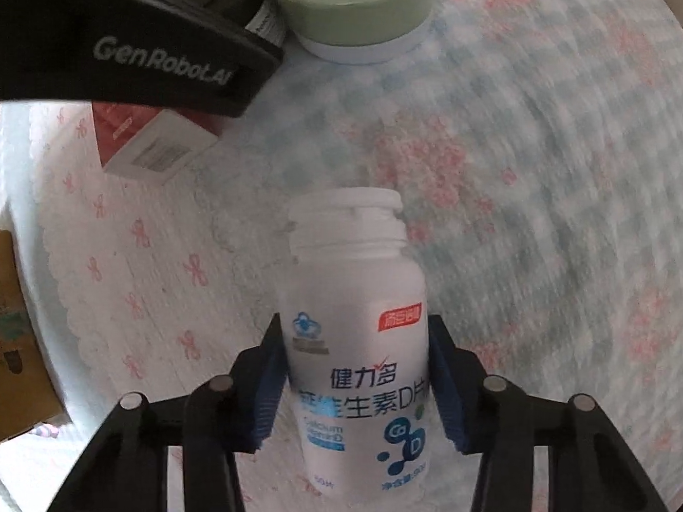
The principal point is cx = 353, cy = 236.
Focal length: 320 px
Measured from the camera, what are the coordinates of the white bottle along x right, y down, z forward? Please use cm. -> (-0.1, 1.4, 8.4)
